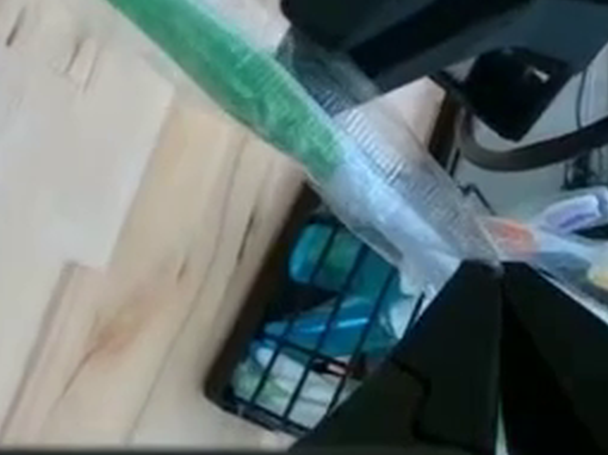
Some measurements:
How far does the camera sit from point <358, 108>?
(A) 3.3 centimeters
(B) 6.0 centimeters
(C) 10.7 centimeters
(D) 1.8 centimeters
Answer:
C
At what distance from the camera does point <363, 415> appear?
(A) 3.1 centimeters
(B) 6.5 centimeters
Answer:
B
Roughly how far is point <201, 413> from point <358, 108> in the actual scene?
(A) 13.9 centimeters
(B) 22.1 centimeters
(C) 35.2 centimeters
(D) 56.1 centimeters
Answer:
C
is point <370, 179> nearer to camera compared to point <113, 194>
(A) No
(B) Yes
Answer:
B
